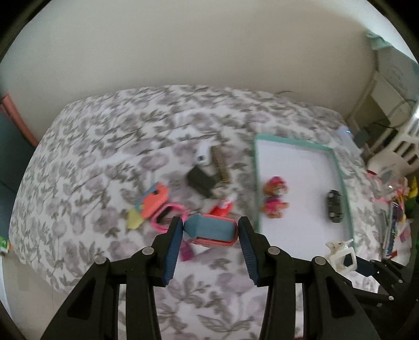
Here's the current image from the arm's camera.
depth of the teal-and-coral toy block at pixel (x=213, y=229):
11.5 centimetres.
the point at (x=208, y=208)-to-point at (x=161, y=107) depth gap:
13.5 centimetres.
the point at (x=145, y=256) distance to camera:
7.3 centimetres.
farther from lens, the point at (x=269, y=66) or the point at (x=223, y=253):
The point at (x=269, y=66).
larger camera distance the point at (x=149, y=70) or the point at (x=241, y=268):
The point at (x=149, y=70).
